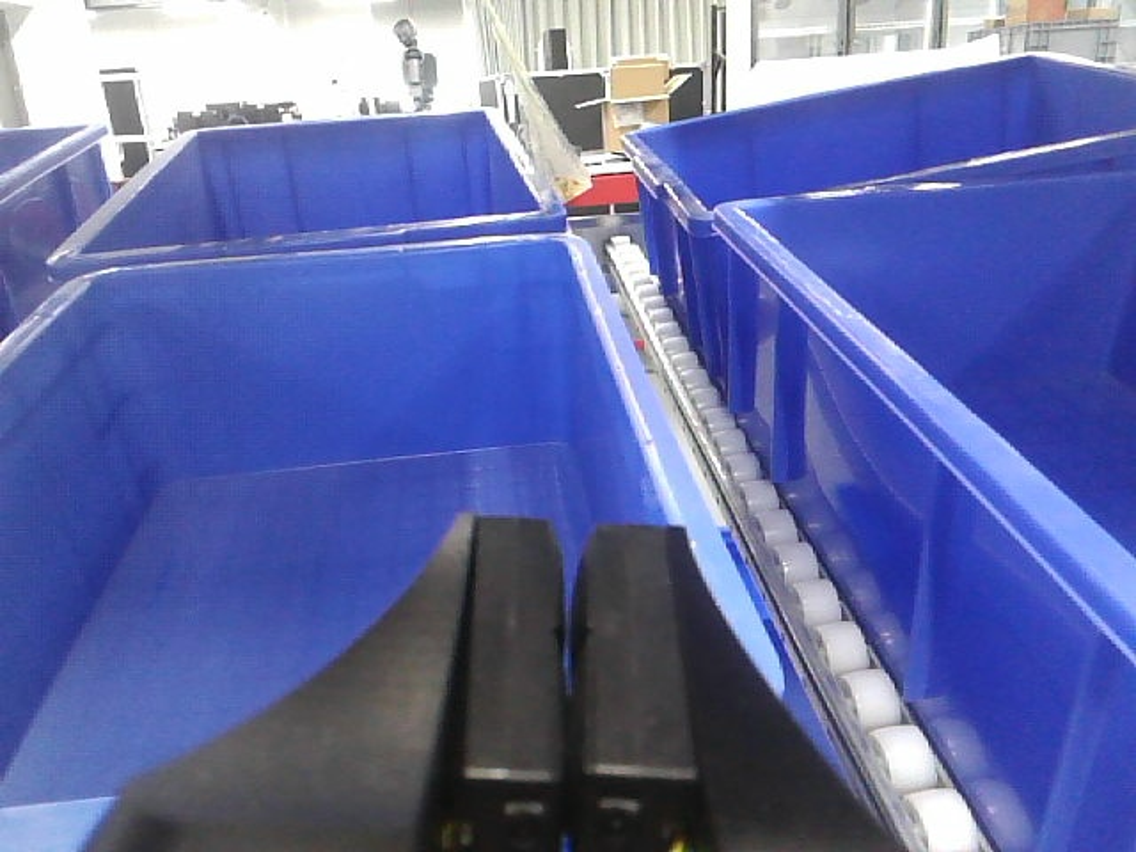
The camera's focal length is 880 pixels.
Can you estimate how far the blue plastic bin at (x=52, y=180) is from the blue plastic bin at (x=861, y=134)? Approximately 83.8 centimeters
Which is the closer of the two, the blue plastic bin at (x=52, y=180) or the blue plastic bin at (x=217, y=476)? The blue plastic bin at (x=217, y=476)
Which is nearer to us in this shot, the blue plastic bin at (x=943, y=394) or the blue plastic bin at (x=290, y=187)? The blue plastic bin at (x=943, y=394)
